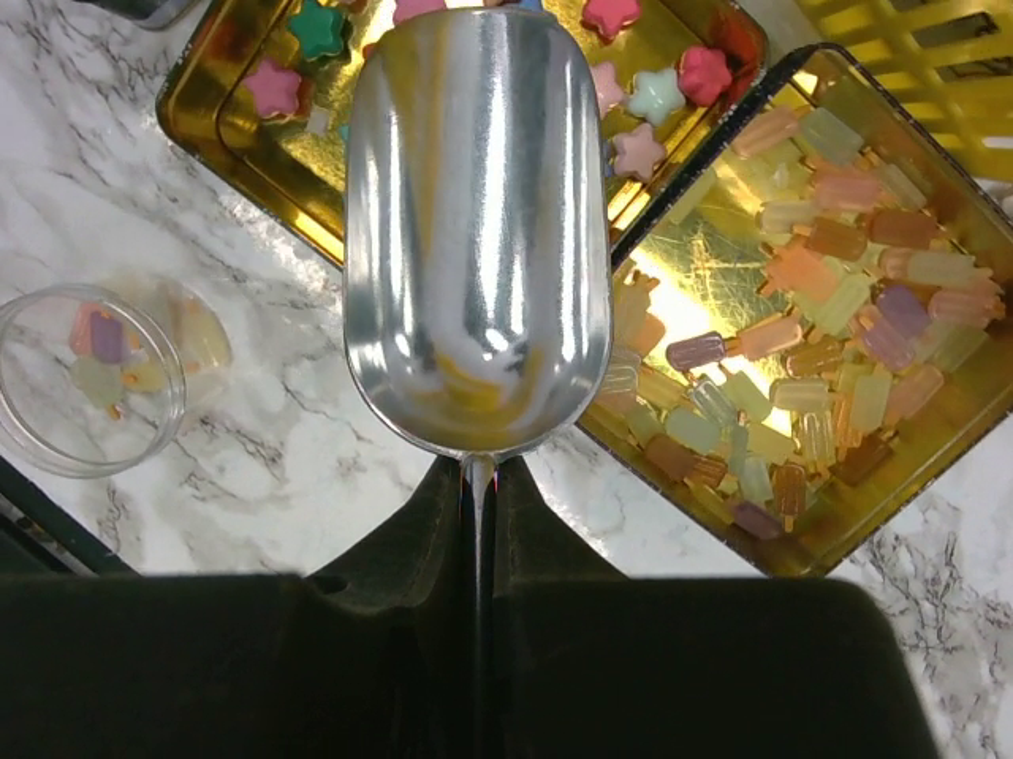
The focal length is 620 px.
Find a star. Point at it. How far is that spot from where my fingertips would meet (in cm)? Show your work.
Where the fingertips would meet: at (485, 465), depth ≈ 14.9 cm
Star: at (656, 98), depth ≈ 26.0 cm
Forward = object depth - fingertip depth = 26.0 - 14.9 = 11.1 cm
Right of the fingertips ≈ 6.7 cm
Down from the fingertips ≈ -13.9 cm
Total distance = √(forward² + right² + down²) = √(11.1² + 6.7² + (-13.9)²) = 19.0 cm
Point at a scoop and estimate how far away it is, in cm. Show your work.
Position in the image: (480, 301)
Edges: (356, 382), (603, 376)
Size in pixels = √((603 - 356)² + (382 - 376)²) = 247 px
Real size ≈ 4.9 cm
Depth = focal length · real size / size in pixels = 620 · 4.9 / 247 = 12.3 cm
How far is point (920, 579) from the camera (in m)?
0.343
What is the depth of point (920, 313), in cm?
28.8
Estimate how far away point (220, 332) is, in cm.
31.0
